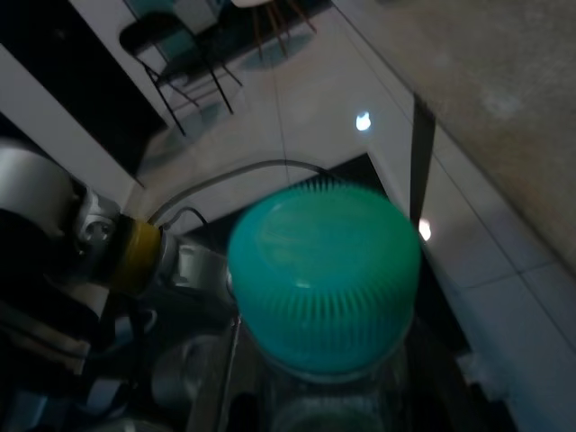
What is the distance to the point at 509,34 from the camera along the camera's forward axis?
317 millimetres

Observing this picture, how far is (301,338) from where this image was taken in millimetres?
60

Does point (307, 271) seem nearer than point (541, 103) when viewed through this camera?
Yes

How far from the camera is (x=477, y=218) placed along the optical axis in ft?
3.29

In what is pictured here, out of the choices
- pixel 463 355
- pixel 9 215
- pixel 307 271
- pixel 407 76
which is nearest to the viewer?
pixel 307 271

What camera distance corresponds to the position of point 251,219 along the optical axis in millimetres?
71

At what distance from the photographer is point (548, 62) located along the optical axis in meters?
0.27

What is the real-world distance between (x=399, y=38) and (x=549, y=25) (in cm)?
15.2

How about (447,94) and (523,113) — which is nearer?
(523,113)

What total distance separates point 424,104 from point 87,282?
320 mm

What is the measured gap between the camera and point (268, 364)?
7.0 cm

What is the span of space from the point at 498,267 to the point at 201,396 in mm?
993

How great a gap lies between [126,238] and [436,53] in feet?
1.10

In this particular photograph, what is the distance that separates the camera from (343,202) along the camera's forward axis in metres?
0.07

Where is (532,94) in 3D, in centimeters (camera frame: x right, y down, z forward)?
(17.7, -8.8, 26.1)

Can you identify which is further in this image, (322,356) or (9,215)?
(9,215)

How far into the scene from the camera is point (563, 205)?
0.653 feet

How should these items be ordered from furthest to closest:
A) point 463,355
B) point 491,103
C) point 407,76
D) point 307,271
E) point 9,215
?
point 463,355
point 407,76
point 491,103
point 9,215
point 307,271

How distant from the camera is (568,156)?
216 millimetres

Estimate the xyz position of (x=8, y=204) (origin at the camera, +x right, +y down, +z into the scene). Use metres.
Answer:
(-0.164, -0.005, 0.208)

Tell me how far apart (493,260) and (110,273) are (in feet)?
3.02

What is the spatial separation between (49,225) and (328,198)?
0.756 feet

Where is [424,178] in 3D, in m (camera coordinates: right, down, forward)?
(0.314, -0.081, 0.836)
